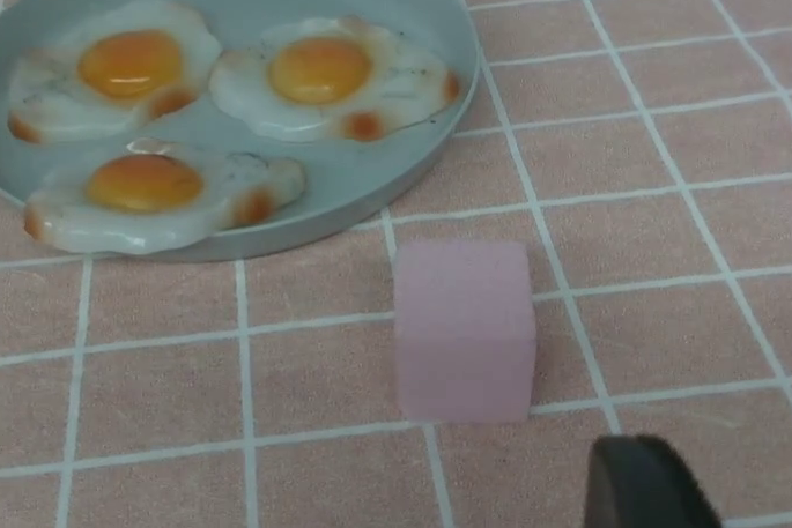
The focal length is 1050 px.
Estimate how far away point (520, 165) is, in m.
0.342
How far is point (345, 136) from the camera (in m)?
0.352
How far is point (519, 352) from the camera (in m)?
0.250
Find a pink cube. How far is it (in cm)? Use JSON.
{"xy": [464, 329], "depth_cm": 25.0}
